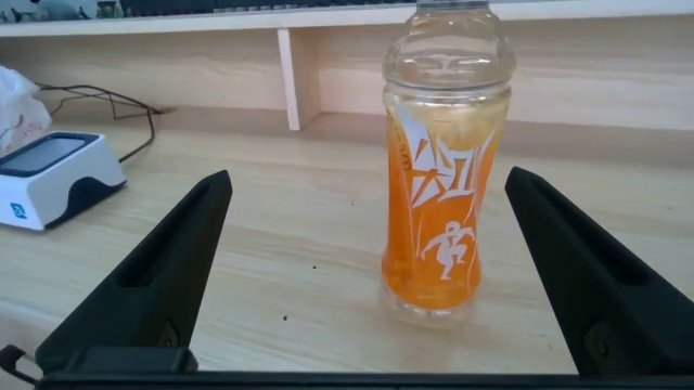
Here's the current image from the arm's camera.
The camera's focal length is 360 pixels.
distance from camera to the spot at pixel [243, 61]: 659 millimetres
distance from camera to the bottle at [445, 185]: 180 millimetres
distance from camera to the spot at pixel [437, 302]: 229 millimetres
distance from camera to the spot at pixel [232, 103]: 718 millimetres
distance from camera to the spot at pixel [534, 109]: 525 millimetres
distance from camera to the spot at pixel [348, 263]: 309 millimetres
